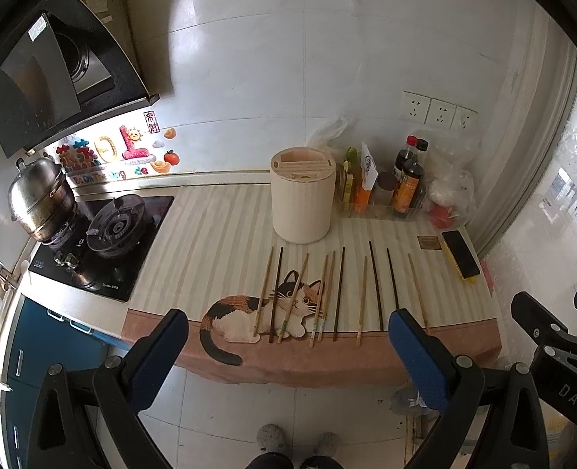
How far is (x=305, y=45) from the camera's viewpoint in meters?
0.436

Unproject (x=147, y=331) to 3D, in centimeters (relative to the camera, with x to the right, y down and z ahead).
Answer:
(-32.7, 22.3, 46.1)

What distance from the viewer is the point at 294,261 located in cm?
58.3

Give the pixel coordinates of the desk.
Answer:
(70, 294)

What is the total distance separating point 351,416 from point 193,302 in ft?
3.189

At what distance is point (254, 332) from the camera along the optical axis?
469 millimetres

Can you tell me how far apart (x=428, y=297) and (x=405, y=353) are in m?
0.518

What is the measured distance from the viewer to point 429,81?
1.488 feet

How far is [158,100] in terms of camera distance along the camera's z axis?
0.549 m

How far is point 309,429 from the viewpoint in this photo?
0.863m

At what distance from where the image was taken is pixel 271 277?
0.558 meters

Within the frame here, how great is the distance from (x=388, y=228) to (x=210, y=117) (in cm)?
59.6

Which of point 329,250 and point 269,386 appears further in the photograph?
point 269,386

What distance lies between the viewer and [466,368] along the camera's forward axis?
6.0 centimetres

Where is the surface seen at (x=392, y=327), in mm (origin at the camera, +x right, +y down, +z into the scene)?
(53, 47, 107)

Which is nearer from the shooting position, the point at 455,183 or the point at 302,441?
the point at 455,183

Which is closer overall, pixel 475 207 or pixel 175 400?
pixel 475 207

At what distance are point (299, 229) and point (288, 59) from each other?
0.421 metres
